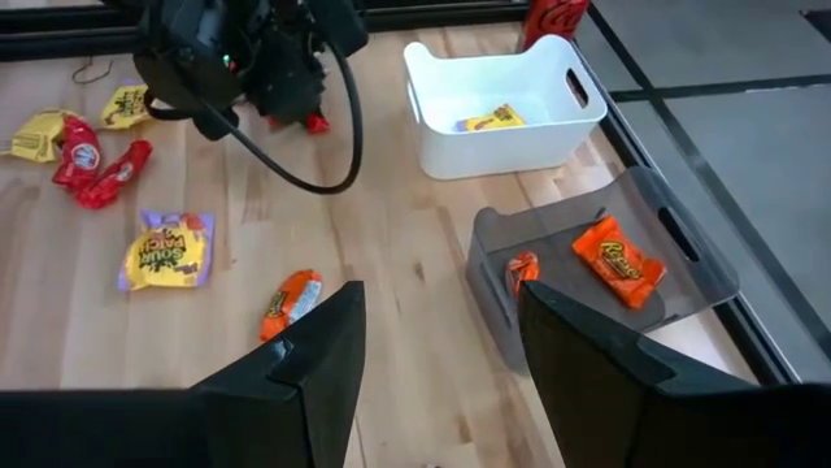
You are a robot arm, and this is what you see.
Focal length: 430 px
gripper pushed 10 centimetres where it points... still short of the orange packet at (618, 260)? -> Yes.
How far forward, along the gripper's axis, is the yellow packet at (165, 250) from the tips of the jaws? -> 25.2 centimetres.
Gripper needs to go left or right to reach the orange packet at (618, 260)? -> Right.
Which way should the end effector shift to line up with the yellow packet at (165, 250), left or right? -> Left.
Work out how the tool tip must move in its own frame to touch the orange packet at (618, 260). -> Right 18.6 centimetres, then down 11.4 centimetres, then forward 27.4 centimetres.
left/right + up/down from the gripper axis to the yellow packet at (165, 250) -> Left 23.4 centimetres, then down 9.4 centimetres.
